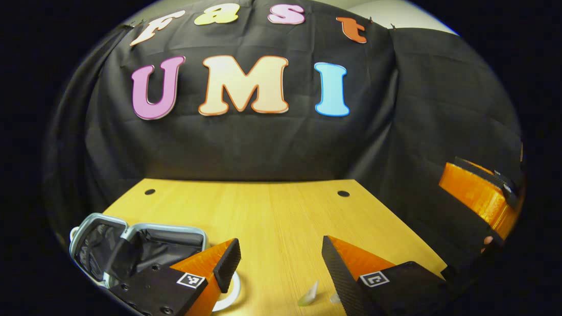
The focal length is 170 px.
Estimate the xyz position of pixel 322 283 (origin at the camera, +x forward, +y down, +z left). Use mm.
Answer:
(229, 287, -86)

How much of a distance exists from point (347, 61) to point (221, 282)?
34.33 inches

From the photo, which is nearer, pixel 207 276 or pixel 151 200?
pixel 207 276

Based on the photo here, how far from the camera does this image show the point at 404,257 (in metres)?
0.254

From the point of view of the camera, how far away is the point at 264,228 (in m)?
0.406

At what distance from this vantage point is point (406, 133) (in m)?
0.625

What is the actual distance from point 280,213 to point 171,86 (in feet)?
2.279

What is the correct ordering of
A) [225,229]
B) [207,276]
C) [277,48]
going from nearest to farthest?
[207,276] < [225,229] < [277,48]

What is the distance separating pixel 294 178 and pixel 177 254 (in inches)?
22.61

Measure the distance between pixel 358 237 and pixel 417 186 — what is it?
526 mm

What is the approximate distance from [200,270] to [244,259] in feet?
0.932

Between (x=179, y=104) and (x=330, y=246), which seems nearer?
(x=330, y=246)

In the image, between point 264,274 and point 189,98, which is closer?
point 264,274

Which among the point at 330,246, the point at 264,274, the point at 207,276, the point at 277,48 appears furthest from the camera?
the point at 277,48

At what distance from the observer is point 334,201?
553 mm

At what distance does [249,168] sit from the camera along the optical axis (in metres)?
0.680

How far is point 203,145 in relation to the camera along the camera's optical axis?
0.614 metres

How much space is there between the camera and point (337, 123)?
65.9 centimetres

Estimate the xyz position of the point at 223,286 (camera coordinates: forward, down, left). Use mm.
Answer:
(71, 95, 39)

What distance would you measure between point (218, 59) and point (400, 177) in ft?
3.398

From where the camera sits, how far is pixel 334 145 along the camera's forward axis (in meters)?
0.692

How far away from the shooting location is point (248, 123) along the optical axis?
61.2 cm

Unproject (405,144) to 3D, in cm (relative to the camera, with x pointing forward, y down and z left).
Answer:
(63.5, -8.9, -61.6)
